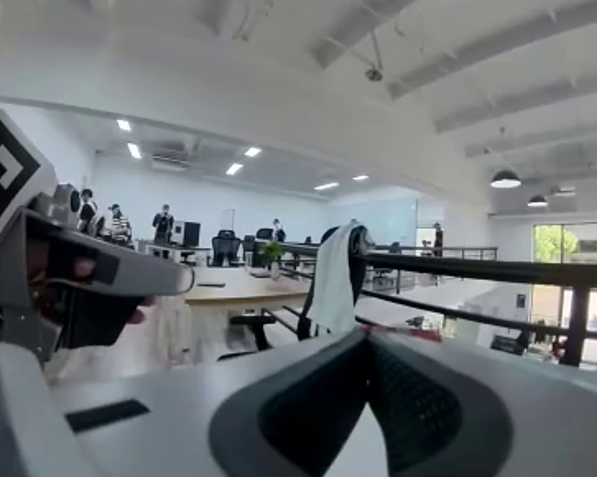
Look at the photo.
the spot at pixel column 354, row 69 depth ... 3.24 m.
camera depth of the spot at pixel column 143, row 222 ... 5.91 m.
farther item, the spot at pixel column 461, row 143 vs the spot at pixel column 291, row 61 ... The spot at pixel column 461, row 143.
